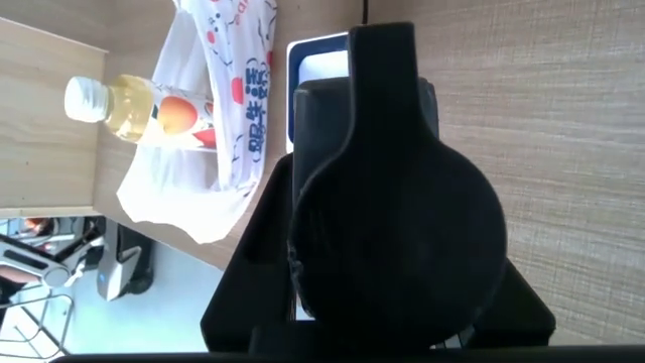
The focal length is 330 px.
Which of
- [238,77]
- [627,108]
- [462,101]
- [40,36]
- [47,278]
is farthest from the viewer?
[47,278]

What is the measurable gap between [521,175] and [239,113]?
0.28m

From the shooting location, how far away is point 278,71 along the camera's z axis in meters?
0.39

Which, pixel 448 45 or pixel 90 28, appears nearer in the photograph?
pixel 448 45

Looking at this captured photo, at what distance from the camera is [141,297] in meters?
1.86

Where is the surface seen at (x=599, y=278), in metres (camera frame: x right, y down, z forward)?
(0.185, 0.066, 0.217)

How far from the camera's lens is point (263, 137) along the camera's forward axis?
0.39 meters

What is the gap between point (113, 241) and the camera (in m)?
1.67

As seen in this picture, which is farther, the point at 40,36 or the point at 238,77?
the point at 40,36

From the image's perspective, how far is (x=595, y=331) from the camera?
21.6 centimetres

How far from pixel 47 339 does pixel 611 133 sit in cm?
336.3

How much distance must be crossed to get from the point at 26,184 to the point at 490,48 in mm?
775

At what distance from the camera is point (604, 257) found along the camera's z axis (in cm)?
21.6

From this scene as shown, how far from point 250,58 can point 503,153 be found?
27.9 centimetres

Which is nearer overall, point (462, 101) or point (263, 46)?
point (462, 101)

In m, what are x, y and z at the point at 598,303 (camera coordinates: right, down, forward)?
(0.184, 0.082, 0.216)

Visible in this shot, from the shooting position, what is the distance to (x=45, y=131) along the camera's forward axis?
2.019ft

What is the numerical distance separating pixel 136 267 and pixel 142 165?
1.59 metres

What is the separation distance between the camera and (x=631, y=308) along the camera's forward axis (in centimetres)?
20.8

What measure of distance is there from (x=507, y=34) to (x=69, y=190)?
2.575 ft

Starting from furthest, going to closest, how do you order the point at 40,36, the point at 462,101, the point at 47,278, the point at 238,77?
the point at 47,278 → the point at 40,36 → the point at 238,77 → the point at 462,101

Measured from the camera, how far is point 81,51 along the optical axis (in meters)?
0.63

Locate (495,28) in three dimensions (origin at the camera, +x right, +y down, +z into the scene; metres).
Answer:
(0.141, -0.123, 0.266)
